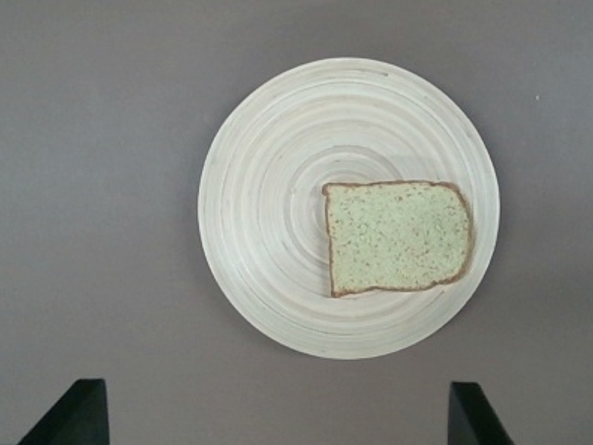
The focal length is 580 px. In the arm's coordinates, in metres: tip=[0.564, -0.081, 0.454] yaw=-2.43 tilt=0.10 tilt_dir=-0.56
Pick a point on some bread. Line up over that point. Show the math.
Bread: pixel (402, 234)
Spot straight below the gripper: (319, 259)
Gap right in the picture ≈ 0.084 m
Gap up in the picture ≈ 0.027 m
Picture right, in the arm's axes = (cos(yaw), sin(yaw)) = (cos(-2.43), sin(-2.43)) = (-0.757, -0.653)
Picture up, in the arm's axes = (-sin(yaw), cos(yaw)) = (0.653, -0.757)
Move = gap right × picture right + gap up × picture up = 0.084 × (-0.757, -0.653) + 0.027 × (0.653, -0.757) = (-0.046, -0.075) m
Goal = tip + move = (0.564, -0.081) + (-0.046, -0.075) = (0.518, -0.156) m
Distance to move = √((-0.046)² + (-0.075)²) = 0.088 m
Lined up before the move (within 0.02 m)? 0.088 ≥ 0.02, so no
